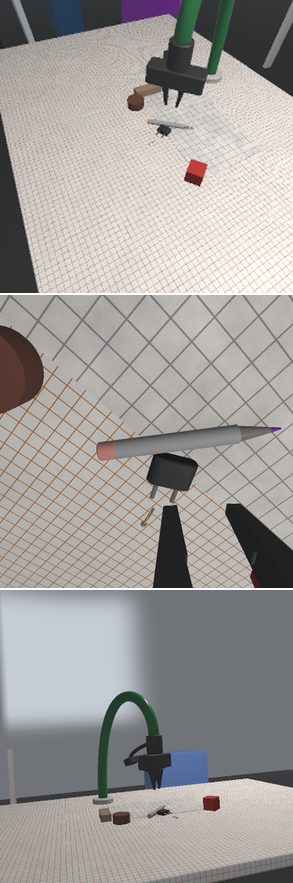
**Question:** So how far away from us is the bolt at column 144, row 523 in this picture? (in inches) Just the number.
**Answer:** 8.9

**Question:** What's the z-distance of the marker at column 179, row 441 from the camera? (in inches) Just the number.
**Answer:** 6.9

**Question:** Relative to the camera, is the spot at pixel column 39, row 361 nearer than the spot at pixel column 62, row 450? (Y/N)
**Answer:** Y

**Question:** Check whether the distance from the camera to the charger at column 171, row 473 exceeds 3.5 inches. (Y/N)
**Answer:** Y

**Question:** How far are the charger at column 171, row 473 and the marker at column 179, row 441 from each other? (in inches) Just the number.
**Answer:** 1.2

**Question:** the camera and the spot at pixel column 272, row 414 more than 16 inches apart? (Y/N)
**Answer:** N

